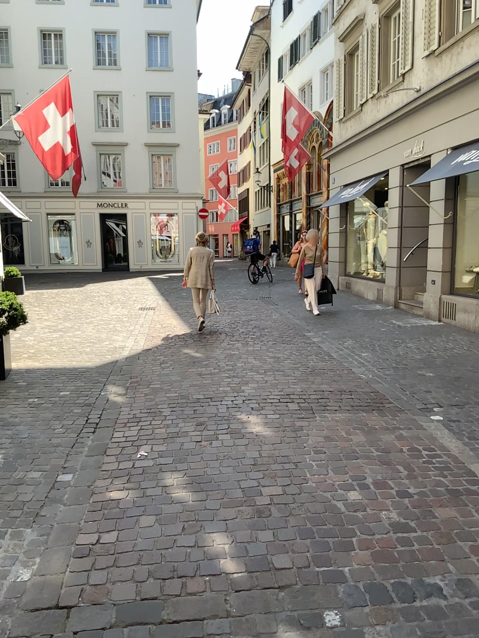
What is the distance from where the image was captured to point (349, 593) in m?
2.31

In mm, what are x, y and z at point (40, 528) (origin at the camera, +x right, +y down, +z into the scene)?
(-1093, 1153, 2902)

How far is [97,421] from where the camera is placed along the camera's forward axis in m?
4.50

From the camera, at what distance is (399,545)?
267 centimetres

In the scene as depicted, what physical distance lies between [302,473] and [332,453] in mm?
407

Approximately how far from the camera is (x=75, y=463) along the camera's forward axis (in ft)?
12.1

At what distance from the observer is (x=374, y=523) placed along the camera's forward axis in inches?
113

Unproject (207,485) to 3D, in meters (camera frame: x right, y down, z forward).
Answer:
(-0.21, 1.05, 3.31)

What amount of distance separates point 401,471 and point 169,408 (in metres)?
2.13

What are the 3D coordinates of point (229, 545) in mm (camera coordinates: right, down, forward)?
(-55, 1151, 2678)

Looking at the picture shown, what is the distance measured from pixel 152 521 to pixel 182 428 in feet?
4.54

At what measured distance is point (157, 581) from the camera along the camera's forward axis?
2432 mm

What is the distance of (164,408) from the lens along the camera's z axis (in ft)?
15.7

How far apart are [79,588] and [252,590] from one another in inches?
30.6

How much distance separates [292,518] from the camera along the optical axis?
9.57ft

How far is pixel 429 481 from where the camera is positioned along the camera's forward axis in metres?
3.38
